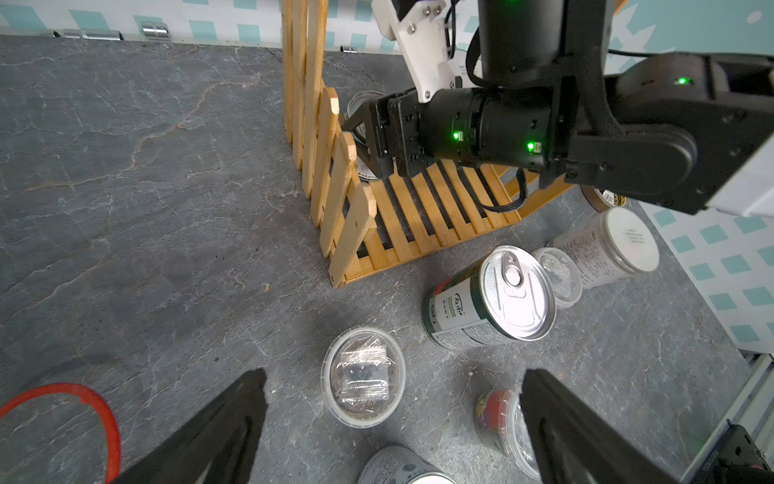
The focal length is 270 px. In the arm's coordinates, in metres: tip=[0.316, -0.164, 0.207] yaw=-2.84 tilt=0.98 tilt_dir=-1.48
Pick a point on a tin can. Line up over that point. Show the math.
Tin can: pixel (496, 305)
Spot straight below the gripper: (339, 385)
Offset right in the picture ≈ 0.111 m
Offset up in the picture ≈ 0.054 m
Picture right, in the arm's axes = (cos(yaw), sin(yaw)) = (cos(-2.84), sin(-2.84)) = (-0.955, -0.297)
Picture up, in the arm's axes = (-sin(yaw), cos(yaw)) = (0.297, -0.955)
Move = offset right * picture right + offset up * picture up = 0.111 * (-0.955, -0.297) + 0.054 * (0.297, -0.955) = (-0.090, -0.085) m
Target = tip + move = (0.316, -0.164) + (-0.090, -0.085) = (0.226, -0.249) m
Distance to move = sqrt((-0.090)^2 + (-0.085)^2) = 0.124 m
Already lined up (within 0.02 m)? 0.124 >= 0.02, so no
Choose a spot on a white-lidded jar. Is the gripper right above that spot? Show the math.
White-lidded jar: pixel (611, 247)
Spot straight below the gripper: (339, 385)
Offset right in the picture ≈ 0.311 m
Offset up in the picture ≈ 0.139 m
Picture right, in the arm's axes = (cos(yaw), sin(yaw)) = (cos(-2.84), sin(-2.84)) = (-0.955, -0.297)
Picture up, in the arm's axes = (-sin(yaw), cos(yaw)) = (0.297, -0.955)
Move = offset right * picture right + offset up * picture up = 0.311 * (-0.955, -0.297) + 0.139 * (0.297, -0.955) = (-0.256, -0.225) m
Target = tip + move = (0.316, -0.164) + (-0.256, -0.225) = (0.060, -0.389) m
Distance to move = sqrt((-0.256)^2 + (-0.225)^2) = 0.341 m
Lined up (within 0.02 m)? 0.341 >= 0.02, so no
